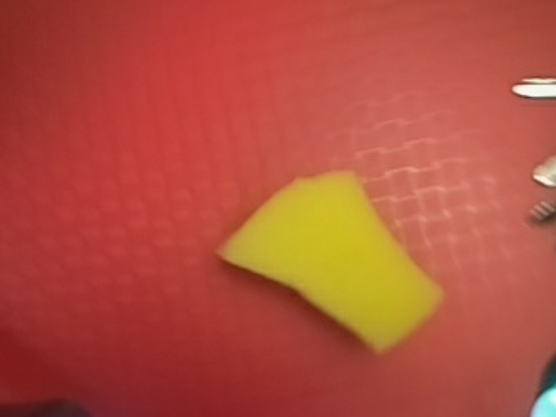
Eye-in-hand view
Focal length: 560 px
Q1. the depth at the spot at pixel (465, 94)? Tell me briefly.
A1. I'd estimate 0.186 metres.

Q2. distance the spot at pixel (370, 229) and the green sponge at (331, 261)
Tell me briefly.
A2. I'd say 0.016 metres.

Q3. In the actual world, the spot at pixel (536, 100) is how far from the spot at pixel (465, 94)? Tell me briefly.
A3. Approximately 0.024 metres.

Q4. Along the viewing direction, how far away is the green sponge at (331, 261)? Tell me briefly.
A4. Roughly 0.171 metres.

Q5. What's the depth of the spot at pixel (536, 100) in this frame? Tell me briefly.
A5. 0.183 metres, roughly.

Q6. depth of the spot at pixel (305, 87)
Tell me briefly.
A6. It's 0.193 metres away.

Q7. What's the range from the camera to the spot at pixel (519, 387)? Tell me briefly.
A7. Looks like 0.170 metres.

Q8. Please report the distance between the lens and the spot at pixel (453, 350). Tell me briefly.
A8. That's 0.175 metres.

